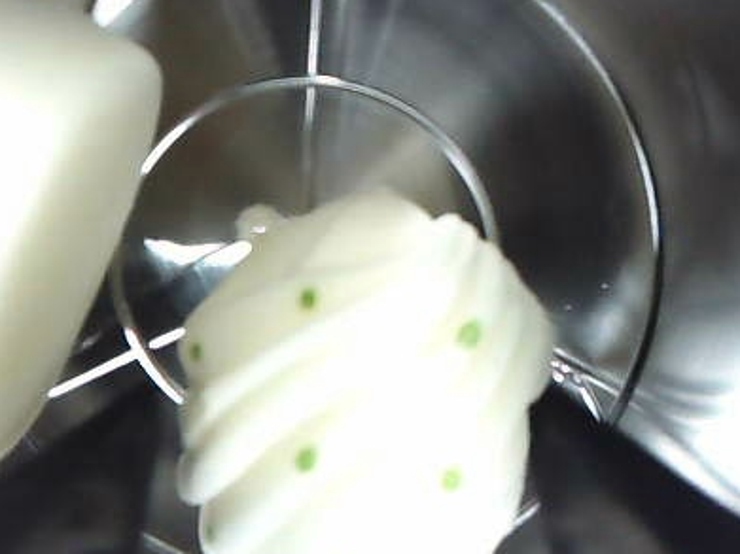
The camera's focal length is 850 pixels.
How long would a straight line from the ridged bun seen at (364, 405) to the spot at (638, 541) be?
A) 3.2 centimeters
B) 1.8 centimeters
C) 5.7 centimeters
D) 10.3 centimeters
A
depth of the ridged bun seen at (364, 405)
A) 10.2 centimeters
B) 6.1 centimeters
A
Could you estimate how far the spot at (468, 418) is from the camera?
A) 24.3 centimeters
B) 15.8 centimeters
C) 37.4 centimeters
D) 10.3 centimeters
D
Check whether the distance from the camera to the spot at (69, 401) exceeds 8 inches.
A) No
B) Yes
A
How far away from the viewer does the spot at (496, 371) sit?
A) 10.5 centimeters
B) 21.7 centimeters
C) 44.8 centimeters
A
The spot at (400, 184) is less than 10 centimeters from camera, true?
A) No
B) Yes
A
